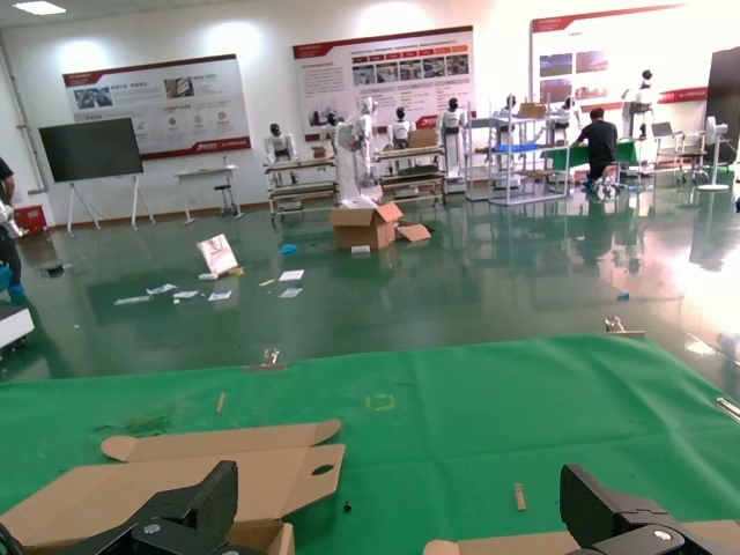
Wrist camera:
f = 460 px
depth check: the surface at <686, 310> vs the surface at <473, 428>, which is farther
The surface at <686, 310>, by depth.
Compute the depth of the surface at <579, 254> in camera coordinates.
Maybe 3.72 m.
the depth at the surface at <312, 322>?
Somewhere near 2.84 m.
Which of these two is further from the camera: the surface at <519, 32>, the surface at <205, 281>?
It's the surface at <519, 32>.
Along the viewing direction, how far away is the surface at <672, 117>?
Estimated at 6.00 m.
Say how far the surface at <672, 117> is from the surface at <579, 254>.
roughly 3.79 m
